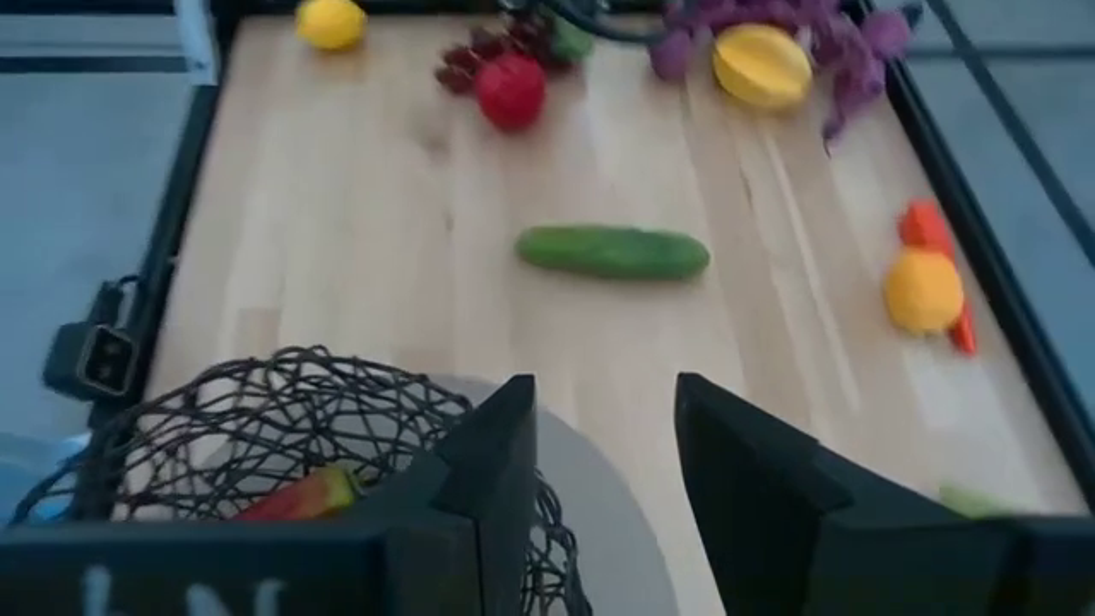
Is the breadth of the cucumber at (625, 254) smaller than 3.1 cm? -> no
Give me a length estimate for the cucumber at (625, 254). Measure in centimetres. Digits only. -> 17
